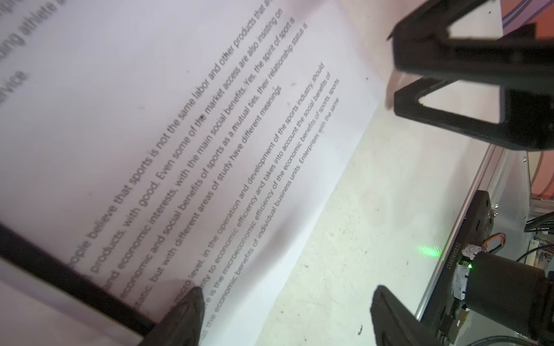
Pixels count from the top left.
**Question:** What's the depth to the point at (168,329) (centimeters)? Leave out the unit.
**Answer:** 7.5

**Question:** What's the depth to the point at (340,250) (centimeters)? Leave out the unit.
**Answer:** 14.7

**Question:** What's the depth to the point at (541,194) (centimeters)? Leave out the unit.
**Answer:** 43.9

